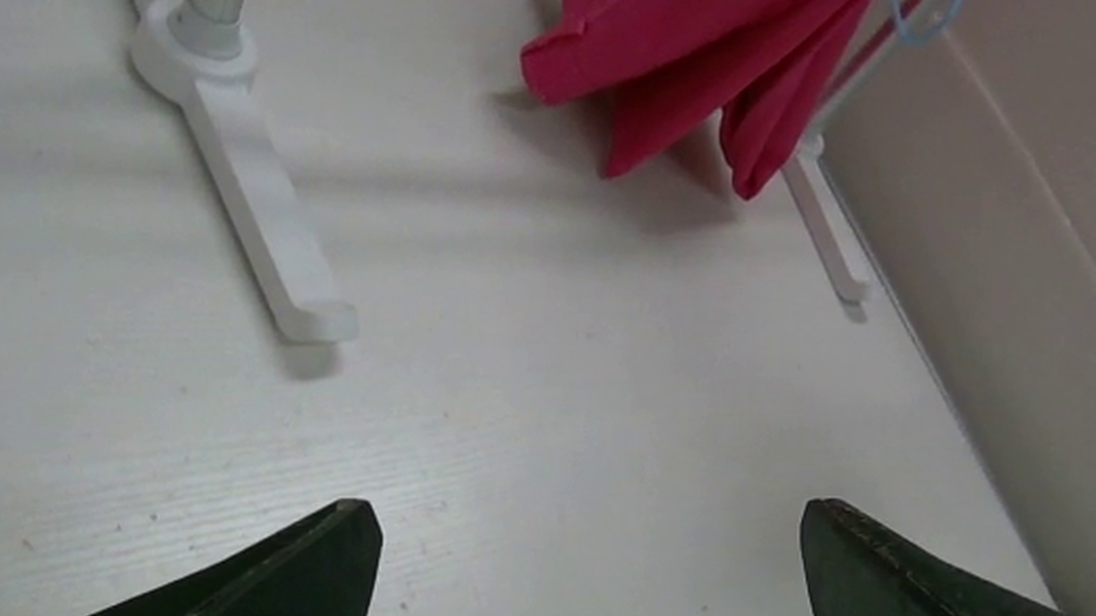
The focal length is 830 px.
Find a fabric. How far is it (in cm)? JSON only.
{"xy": [703, 11], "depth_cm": 51.9}
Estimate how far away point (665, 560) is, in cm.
47.4
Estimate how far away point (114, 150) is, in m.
0.398
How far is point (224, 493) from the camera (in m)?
0.354
